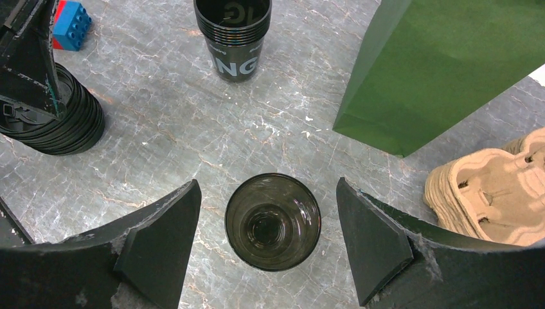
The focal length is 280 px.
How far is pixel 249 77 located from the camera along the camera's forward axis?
0.407m

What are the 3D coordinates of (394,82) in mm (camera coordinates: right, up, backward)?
(123, 72, -275)

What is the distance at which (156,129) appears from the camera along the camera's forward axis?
1.231 feet

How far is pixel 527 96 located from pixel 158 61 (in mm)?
600

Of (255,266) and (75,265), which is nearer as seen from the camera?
(75,265)

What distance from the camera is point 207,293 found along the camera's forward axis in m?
0.309

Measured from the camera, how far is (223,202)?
348mm

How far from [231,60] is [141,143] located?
16.1cm

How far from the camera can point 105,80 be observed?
0.396 m

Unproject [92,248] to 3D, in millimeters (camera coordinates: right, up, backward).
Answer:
(-40, -20, -61)

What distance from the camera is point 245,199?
11.39 inches

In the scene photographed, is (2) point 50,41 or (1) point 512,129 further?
(1) point 512,129

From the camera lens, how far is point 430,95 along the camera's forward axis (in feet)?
0.894

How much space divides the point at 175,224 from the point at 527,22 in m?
0.253

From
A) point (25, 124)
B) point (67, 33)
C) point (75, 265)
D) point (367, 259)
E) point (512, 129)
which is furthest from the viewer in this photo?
point (512, 129)

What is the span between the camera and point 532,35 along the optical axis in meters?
0.192

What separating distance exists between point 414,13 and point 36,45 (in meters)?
0.307
